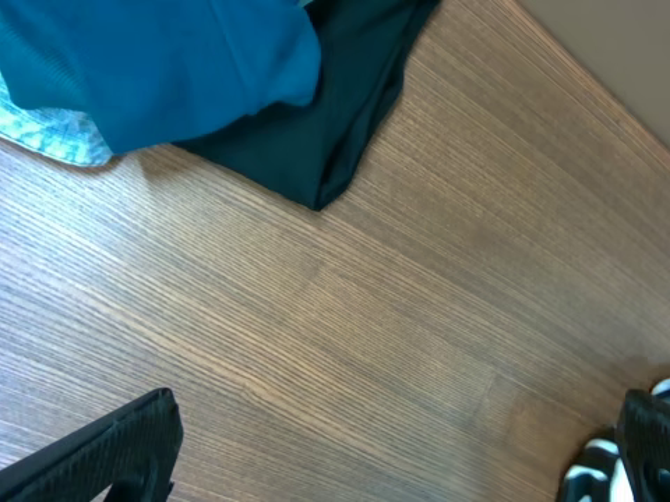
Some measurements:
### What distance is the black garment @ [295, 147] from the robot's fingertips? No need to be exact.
21 cm

